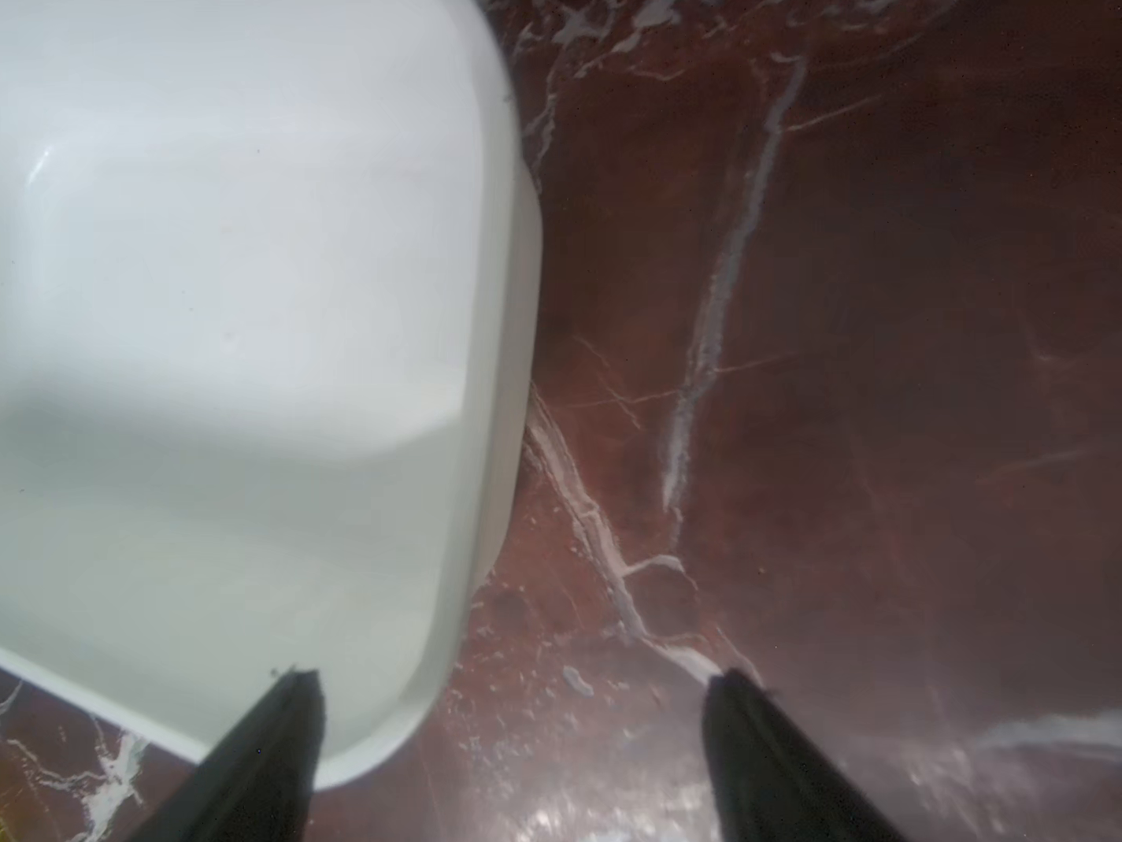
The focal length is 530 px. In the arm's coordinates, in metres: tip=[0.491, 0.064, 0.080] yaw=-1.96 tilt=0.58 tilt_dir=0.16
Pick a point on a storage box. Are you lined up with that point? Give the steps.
Storage box: pixel (134, 257)
Spot straight below the gripper: (581, 586)
Error right in the image ~ -0.175 m
Error up in the image ~ 0.103 m
Image right, in the arm's axes = (cos(yaw), sin(yaw)) = (cos(-1.96), sin(-1.96)) = (-0.379, -0.925)
Image up, in the arm's axes = (-sin(yaw), cos(yaw)) = (0.925, -0.379)
Move = error right * image right + error up * image up = -0.175 * (-0.379, -0.925) + 0.103 * (0.925, -0.379) = (0.162, 0.123) m
New position = tip + move = (0.491, 0.064) + (0.162, 0.123) = (0.653, 0.187) m
Length of the move = sqrt(0.162**2 + 0.123**2) = 0.203 m
Lined up (within 0.02 m)? 0.203 >= 0.02, so no
